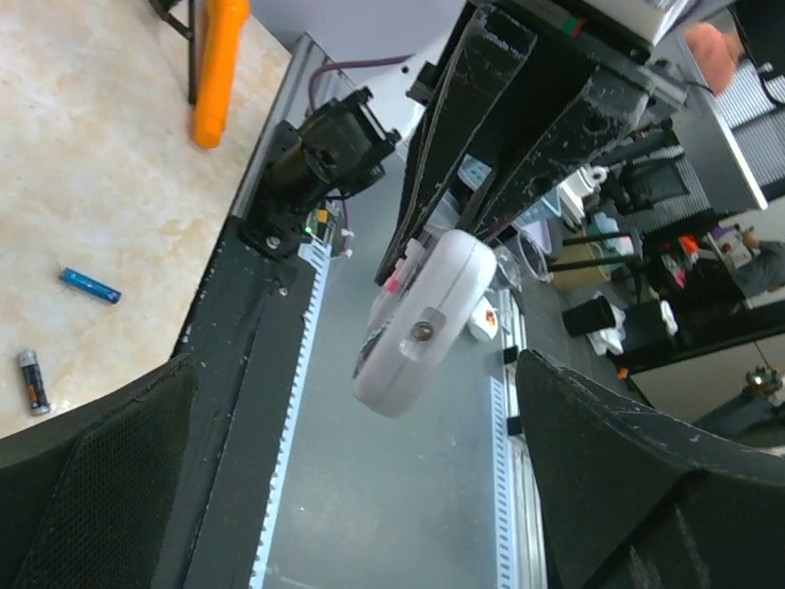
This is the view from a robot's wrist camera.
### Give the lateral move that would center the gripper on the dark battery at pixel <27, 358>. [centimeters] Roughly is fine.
left 21 centimeters

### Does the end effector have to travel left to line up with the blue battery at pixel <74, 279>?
yes

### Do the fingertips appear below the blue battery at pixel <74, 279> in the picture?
yes

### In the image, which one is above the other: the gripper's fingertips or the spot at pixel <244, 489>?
the gripper's fingertips

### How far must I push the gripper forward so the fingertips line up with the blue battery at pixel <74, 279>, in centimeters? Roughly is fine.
17 centimeters

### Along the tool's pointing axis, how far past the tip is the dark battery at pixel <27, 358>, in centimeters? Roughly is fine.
10 centimeters

